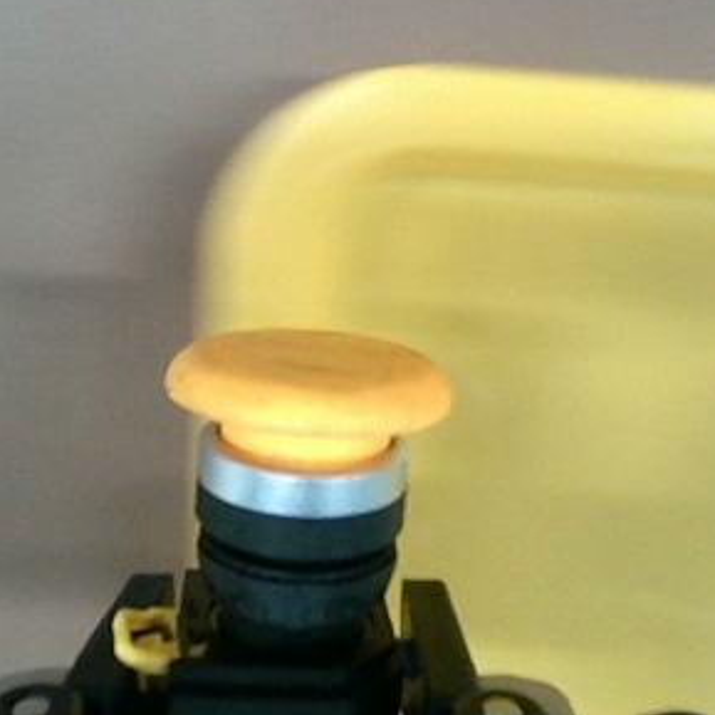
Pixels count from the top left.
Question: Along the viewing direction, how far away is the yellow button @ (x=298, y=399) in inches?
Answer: 4.8 in

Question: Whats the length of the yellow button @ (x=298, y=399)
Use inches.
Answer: 1.4 in

